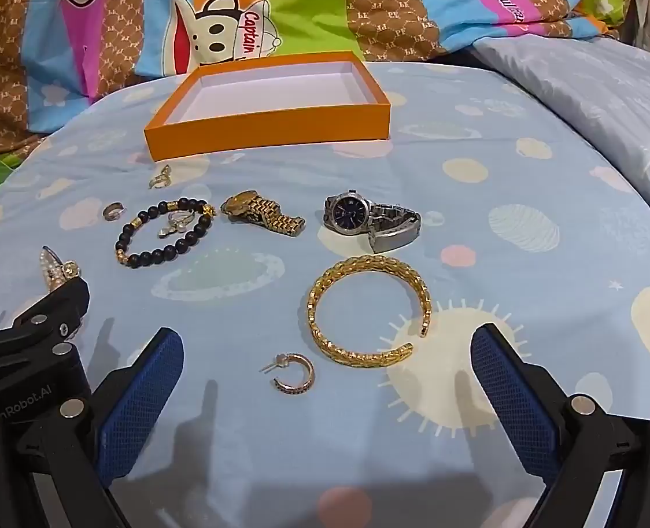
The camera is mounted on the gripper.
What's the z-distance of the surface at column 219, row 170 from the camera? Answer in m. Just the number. 0.263
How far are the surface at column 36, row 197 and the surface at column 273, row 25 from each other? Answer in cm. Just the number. 48.2
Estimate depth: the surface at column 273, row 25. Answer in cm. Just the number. 52.2
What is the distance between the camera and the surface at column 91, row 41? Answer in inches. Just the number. 20.3
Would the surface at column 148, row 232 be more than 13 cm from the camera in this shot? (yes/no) yes
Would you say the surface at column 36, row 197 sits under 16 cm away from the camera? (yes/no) no
